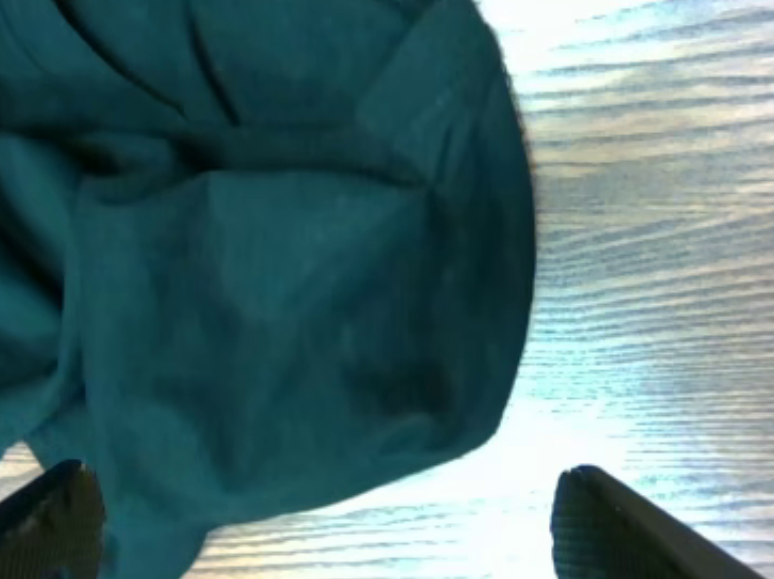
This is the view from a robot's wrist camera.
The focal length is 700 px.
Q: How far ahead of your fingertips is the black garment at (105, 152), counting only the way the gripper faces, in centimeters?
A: 17.2 centimeters more.
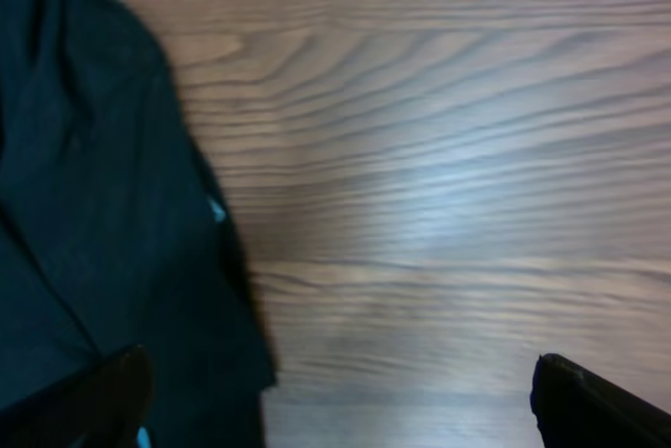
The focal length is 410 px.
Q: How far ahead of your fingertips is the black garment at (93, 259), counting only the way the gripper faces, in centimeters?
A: 10.8 centimeters more.
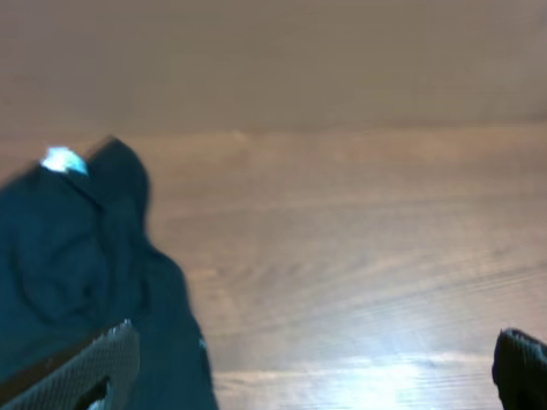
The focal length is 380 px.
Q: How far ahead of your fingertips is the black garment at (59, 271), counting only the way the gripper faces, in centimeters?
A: 26.0 centimeters more.
